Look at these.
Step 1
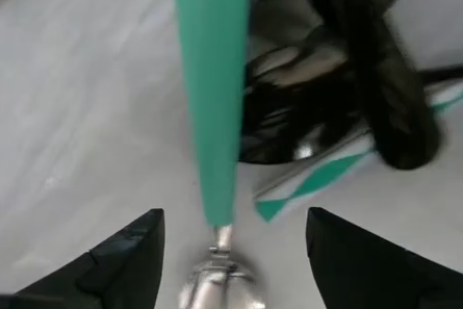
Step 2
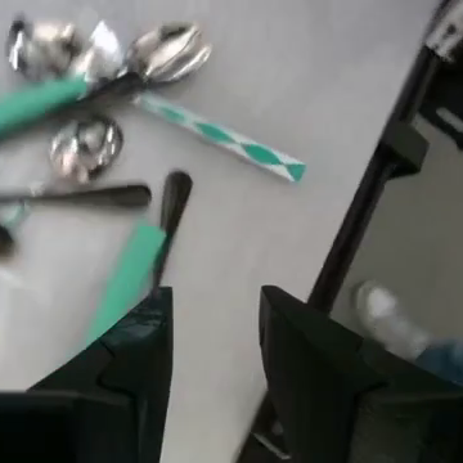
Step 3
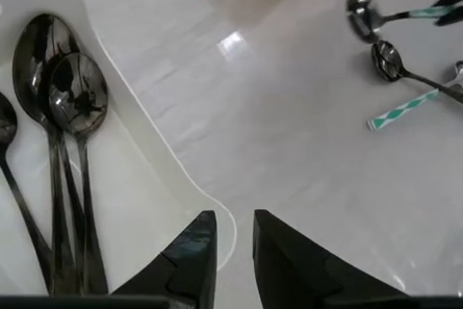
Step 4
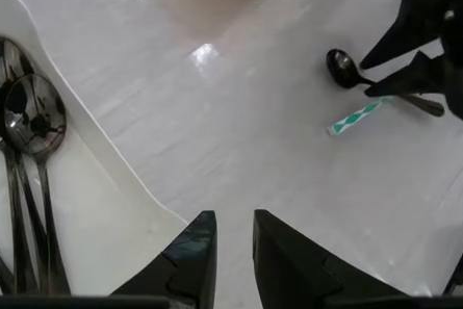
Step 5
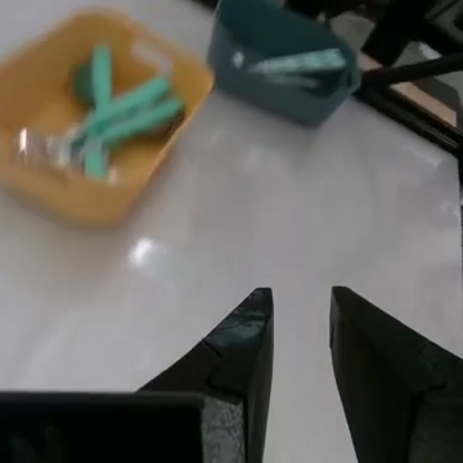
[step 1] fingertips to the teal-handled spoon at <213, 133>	left by 1 cm / up by 3 cm / forward by 1 cm
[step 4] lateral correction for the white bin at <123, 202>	left
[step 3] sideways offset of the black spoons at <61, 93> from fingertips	left by 10 cm
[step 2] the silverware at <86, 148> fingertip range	17 cm
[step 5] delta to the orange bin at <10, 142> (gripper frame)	left by 18 cm / up by 2 cm / forward by 20 cm
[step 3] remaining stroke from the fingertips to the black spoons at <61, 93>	12 cm
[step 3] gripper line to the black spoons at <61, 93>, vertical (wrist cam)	up by 3 cm
